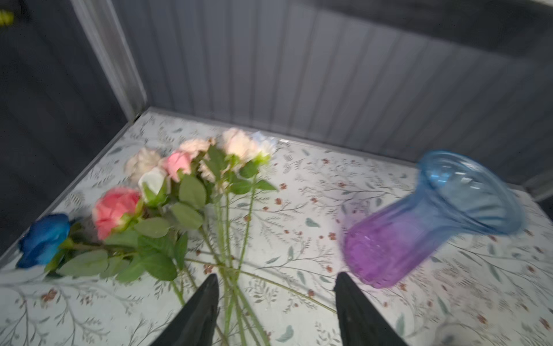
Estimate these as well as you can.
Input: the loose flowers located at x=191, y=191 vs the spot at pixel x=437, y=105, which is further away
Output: The more distant is the spot at pixel x=437, y=105.
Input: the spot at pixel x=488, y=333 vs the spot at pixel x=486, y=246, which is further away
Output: The more distant is the spot at pixel x=486, y=246.
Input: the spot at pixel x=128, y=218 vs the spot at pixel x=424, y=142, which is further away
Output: The more distant is the spot at pixel x=424, y=142.
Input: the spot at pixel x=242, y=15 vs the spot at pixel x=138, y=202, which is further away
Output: The more distant is the spot at pixel x=242, y=15.
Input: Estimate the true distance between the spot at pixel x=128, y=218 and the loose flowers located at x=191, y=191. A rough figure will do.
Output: Approximately 10 cm.
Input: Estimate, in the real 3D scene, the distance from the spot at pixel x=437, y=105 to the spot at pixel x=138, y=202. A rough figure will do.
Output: Close to 66 cm.
